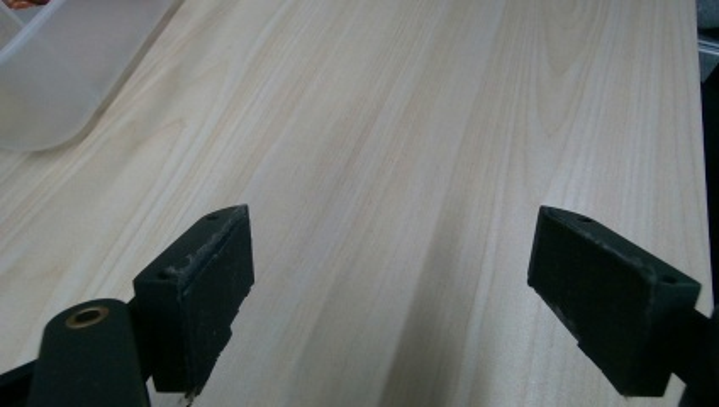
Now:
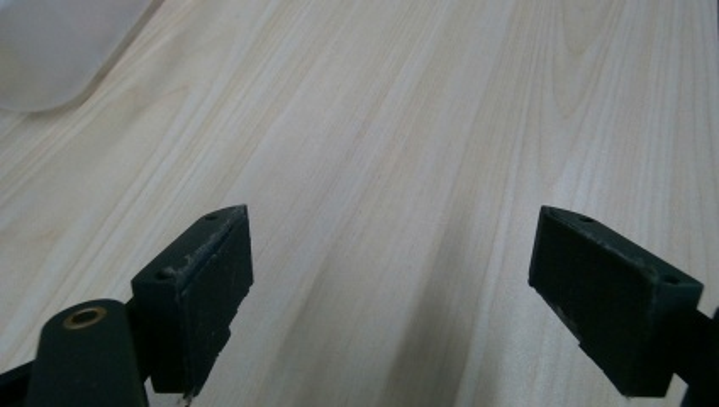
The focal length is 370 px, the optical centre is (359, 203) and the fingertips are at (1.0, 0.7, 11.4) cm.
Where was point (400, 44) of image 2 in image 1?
[388, 69]
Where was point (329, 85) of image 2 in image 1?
[320, 113]
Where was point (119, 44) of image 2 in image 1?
[118, 80]
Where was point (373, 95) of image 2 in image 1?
[363, 122]
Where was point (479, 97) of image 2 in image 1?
[465, 119]
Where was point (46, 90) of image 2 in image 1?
[48, 131]
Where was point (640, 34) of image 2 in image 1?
[621, 51]
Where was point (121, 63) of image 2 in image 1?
[119, 99]
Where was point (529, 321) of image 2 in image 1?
[521, 325]
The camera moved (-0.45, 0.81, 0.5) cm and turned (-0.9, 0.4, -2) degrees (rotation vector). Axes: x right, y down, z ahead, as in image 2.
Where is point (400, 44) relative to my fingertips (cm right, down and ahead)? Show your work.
Same point in image 1: (388, 69)
Lens distortion: small
Corrected for the turn = (388, 69) rotated by (0.9, -0.4, 2) degrees = (390, 64)
Shift in y = 64 - 44 = 20 px
Pixels from centre = 64 - 203 = -139 px
Depth = (focal length × move down - pixels from centre × move ahead) / shift = (370 × 0.81 - (-139) × 0.5) / 20 = (299.7 - (-69.5)) / 20 = 369.2 / 20 = 18.5 cm
Right of the camera = (x - centre x) × depth / focal length = (400 - 359) × 18.5 / 370 = 2.0 cm
Down from the camera = (y - centre y) × depth / focal length = (44 - 203) × 18.5 / 370 = -8.0 cm
From the fingertips = (right, down, depth) - fingertips = (2.0, -8.0, 18.5) - (1.0, 0.7, 11.4) = (1.0, -8.7, 7.1) cm
Between the fingers? no
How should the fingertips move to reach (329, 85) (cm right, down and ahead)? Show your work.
Same point in image 1: (320, 113)
Lens distortion: small
Corrected for the turn = (320, 113) rotated by (0.9, -0.4, 2) degrees = (321, 105)
Shift in y = 105 - 85 = 20 px
Pixels from centre = 105 - 203 = -98 px
Depth = (focal length × move down - pixels from centre × move ahead) / shift = (370 × 0.81 - (-98) × 0.5) / 20 = (299.7 - (-49)) / 20 = 348.7 / 20 = 17.4 cm
Right of the camera = (x - centre x) × depth / focal length = (329 - 359) × 17.4 / 370 = -1.4 cm
Down from the camera = (y - centre y) × depth / focal length = (85 - 203) × 17.4 / 370 = -5.5 cm
From the fingertips = (right, down, depth) - fingertips = (-1.4, -5.5, 17.4) - (1.0, 0.7, 11.4) = (-2.4, -6.2, 6.0) cm
Between the fingers? no
